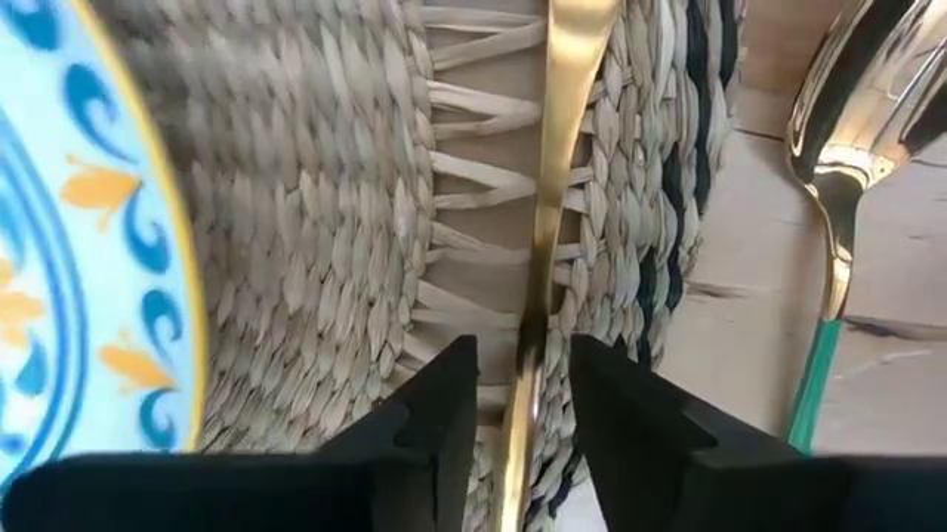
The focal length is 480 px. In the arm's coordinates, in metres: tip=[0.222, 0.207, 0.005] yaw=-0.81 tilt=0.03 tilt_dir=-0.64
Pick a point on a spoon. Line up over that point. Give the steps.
Spoon: at (866, 123)
Spot straight below the gripper: (518, 332)
Offset right in the image ≈ 0.077 m
Offset up in the image ≈ 0.049 m
Image right, in the arm's axes = (cos(yaw), sin(yaw)) = (cos(-0.81), sin(-0.81)) = (0.689, -0.724)
Image up, in the arm's axes = (-sin(yaw), cos(yaw)) = (0.724, 0.689)
Move = offset right × image right + offset up × image up = 0.077 × (0.689, -0.724) + 0.049 × (0.724, 0.689) = (0.089, -0.022) m
New position = tip + move = (0.222, 0.207) + (0.089, -0.022) = (0.311, 0.185) m
Length of the move = √(0.089² + (-0.022)²) = 0.092 m
Lined up already (within 0.02 m)? 0.092 ≥ 0.02, so no
